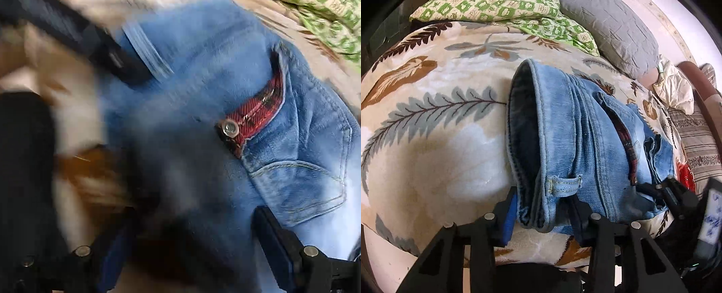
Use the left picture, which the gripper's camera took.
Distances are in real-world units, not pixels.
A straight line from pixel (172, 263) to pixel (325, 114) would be 153mm long.
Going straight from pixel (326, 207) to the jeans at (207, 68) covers 128mm.
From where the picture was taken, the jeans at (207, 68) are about 120mm away.
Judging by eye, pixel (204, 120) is 111mm from the camera.
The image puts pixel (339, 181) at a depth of 123mm.
